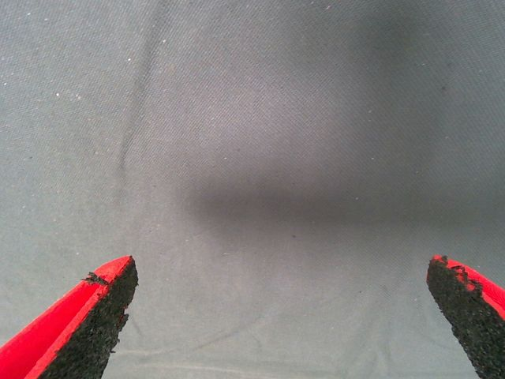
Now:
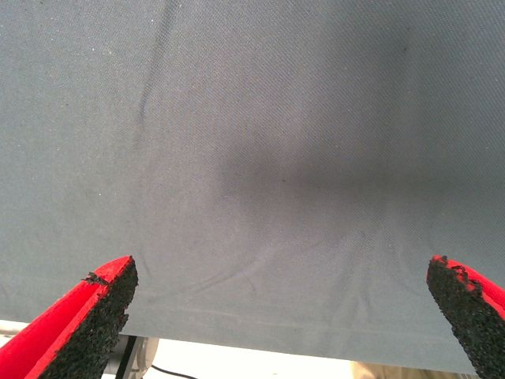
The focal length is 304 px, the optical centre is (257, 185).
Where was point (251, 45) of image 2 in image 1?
[253, 86]
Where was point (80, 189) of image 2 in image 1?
[54, 249]
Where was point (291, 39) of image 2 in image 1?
[303, 78]
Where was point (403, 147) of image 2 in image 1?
[436, 197]
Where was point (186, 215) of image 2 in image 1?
[180, 274]
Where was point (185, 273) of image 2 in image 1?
[181, 331]
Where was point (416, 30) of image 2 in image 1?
[458, 66]
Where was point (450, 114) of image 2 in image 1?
[494, 161]
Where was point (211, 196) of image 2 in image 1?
[209, 253]
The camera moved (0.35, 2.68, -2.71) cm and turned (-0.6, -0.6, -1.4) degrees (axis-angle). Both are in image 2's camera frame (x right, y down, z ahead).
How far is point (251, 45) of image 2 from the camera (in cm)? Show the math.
Match in image 1: (253, 86)
Lens distortion: small
Corrected for the turn = (253, 86) rotated by (0.6, 0.6, 1.4) degrees = (259, 82)
Shift in y = 82 - 45 = 37 px
Pixels from centre = 82 - 185 = -103 px
Depth = (focal length * move down - pixels from centre * move ahead) / shift = (304 * 2.68 - (-103) * (-2.71)) / 37 = (814.72 - 279.13) / 37 = 535.59 / 37 = 14.5 cm
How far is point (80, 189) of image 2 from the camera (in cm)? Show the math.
Match in image 1: (54, 249)
Lens distortion: small
Corrected for the turn = (54, 249) rotated by (0.6, 0.6, 1.4) degrees = (58, 240)
Shift in y = 240 - 189 = 51 px
Pixels from centre = 240 - 185 = 55 px
Depth = (focal length * move down - pixels from centre * move ahead) / shift = (304 * 2.68 - 55 * (-2.71)) / 51 = (814.72 - (-149.05)) / 51 = 963.77 / 51 = 18.9 cm
